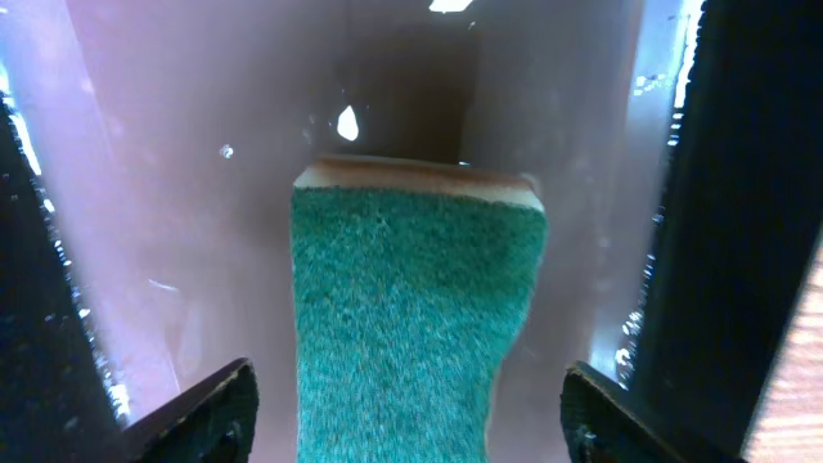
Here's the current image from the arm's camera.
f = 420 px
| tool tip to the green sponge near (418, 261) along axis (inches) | 0.5 |
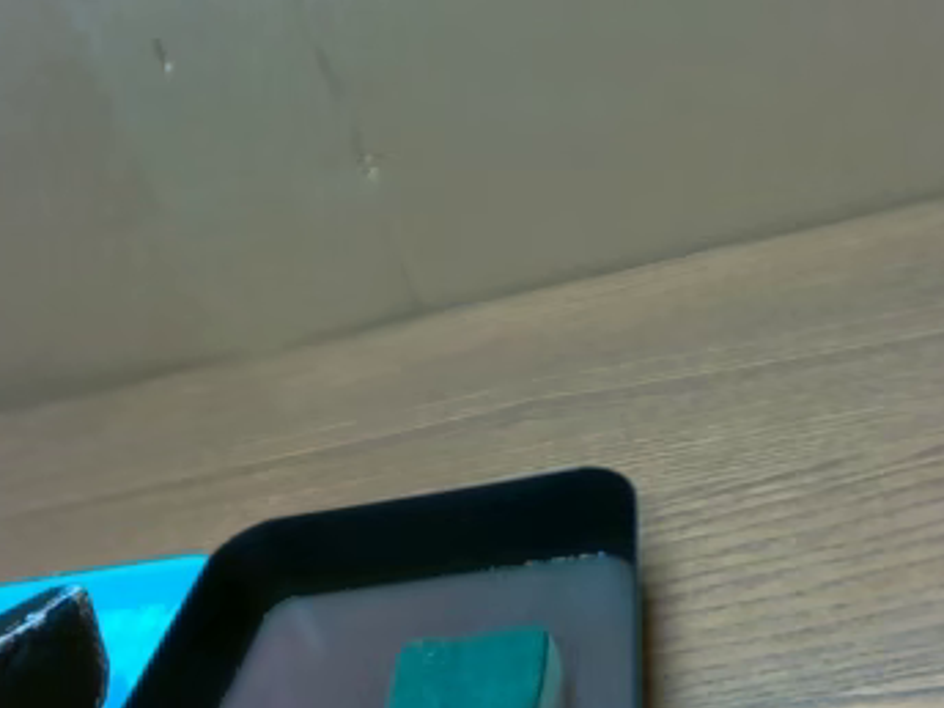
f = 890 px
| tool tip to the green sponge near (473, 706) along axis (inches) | 5.4 |
